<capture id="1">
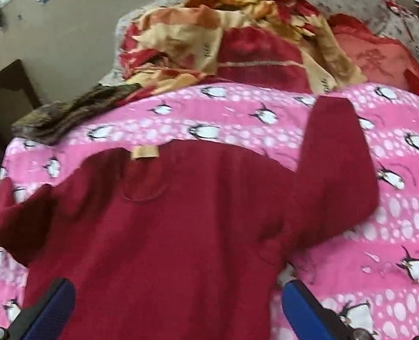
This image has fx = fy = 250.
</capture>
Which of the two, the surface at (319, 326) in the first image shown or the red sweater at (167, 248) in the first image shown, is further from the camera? red sweater at (167, 248) in the first image shown
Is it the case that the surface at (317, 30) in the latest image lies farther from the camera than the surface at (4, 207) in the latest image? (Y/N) Y
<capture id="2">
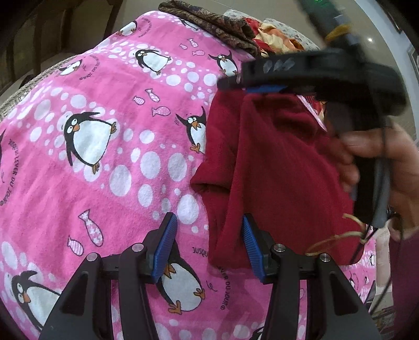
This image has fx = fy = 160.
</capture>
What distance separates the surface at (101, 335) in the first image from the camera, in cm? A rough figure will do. 22
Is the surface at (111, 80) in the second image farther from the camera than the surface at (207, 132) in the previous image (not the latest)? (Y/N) N
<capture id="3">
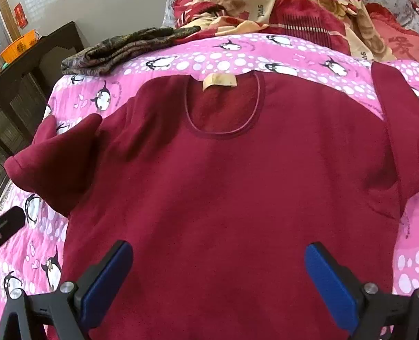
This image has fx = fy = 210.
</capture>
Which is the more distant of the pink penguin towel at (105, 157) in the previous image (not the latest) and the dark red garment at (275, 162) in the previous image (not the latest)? dark red garment
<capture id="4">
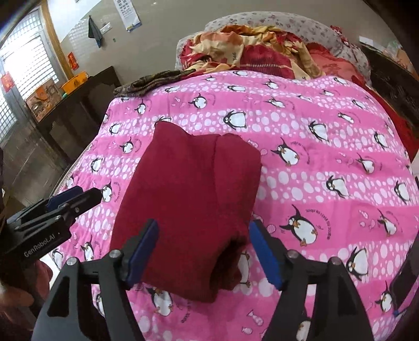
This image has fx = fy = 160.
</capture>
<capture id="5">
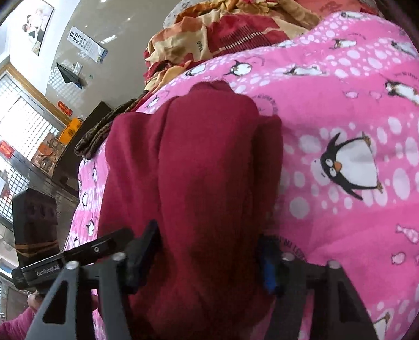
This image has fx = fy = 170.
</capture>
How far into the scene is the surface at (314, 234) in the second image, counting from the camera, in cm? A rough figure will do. 14
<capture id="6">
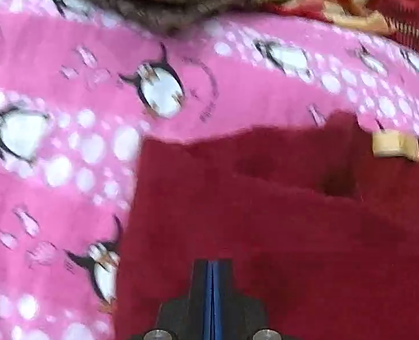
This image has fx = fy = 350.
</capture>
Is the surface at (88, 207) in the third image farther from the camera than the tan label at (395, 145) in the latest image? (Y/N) N
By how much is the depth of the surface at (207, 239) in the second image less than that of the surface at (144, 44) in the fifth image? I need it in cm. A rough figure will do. 80
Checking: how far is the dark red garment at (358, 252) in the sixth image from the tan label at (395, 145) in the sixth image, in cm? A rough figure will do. 10
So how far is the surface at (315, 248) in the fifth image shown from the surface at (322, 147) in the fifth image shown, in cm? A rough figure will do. 7
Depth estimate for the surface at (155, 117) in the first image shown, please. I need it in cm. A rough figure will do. 45
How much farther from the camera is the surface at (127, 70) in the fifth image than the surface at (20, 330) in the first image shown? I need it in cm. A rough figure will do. 109
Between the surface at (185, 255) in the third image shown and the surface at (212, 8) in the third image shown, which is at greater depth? surface at (212, 8) in the third image shown
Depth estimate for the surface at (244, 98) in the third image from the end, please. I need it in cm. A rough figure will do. 34
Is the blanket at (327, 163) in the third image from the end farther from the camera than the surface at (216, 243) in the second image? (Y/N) Y
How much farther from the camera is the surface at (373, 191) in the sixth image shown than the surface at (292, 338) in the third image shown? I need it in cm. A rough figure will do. 13
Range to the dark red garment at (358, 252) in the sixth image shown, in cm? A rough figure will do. 21
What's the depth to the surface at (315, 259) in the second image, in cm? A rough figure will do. 6
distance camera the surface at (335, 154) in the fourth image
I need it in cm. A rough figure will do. 24
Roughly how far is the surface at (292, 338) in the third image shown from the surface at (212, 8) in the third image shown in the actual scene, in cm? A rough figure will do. 68
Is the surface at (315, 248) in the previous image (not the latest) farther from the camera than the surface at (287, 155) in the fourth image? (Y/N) N
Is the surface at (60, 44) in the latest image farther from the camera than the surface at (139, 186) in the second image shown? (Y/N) Y
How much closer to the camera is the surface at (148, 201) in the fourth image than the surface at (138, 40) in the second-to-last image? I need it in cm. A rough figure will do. 70
